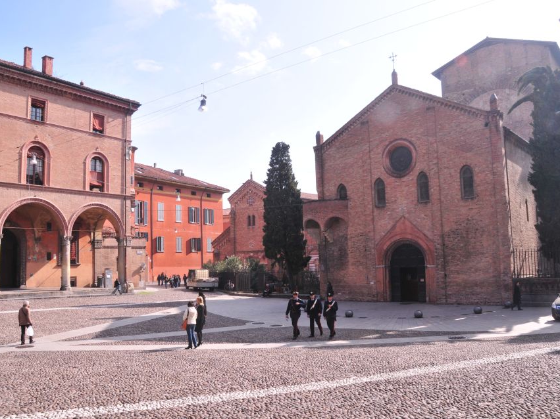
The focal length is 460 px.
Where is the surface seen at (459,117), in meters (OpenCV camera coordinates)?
(9.20, -4.70, 23.43)

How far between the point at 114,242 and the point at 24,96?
39.4 ft

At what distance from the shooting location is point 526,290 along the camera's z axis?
20941 mm

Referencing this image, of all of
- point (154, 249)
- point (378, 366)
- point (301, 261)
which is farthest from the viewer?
point (154, 249)

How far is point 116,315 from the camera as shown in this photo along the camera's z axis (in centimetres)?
1974

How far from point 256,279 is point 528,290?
63.2 feet

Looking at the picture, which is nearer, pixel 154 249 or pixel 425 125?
pixel 425 125

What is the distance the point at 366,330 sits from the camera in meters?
15.5

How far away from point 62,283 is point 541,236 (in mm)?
26853

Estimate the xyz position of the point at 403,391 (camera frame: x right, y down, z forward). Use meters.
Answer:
(1.95, 2.89, 7.26)

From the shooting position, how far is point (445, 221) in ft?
76.6

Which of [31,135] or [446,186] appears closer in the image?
[446,186]

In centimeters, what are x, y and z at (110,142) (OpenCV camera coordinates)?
(-1146, -453, 3164)

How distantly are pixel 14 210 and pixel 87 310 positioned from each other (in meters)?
12.1

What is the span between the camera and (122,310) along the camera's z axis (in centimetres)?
2179

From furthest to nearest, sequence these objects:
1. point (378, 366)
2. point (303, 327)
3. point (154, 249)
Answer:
point (154, 249)
point (303, 327)
point (378, 366)

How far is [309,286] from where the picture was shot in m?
30.4

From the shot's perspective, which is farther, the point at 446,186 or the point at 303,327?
the point at 446,186

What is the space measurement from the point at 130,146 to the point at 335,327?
875 inches

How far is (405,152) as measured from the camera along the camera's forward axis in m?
25.5

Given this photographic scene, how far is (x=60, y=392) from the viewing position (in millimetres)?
7660

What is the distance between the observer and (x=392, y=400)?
6800mm

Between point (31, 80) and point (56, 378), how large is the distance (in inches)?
958
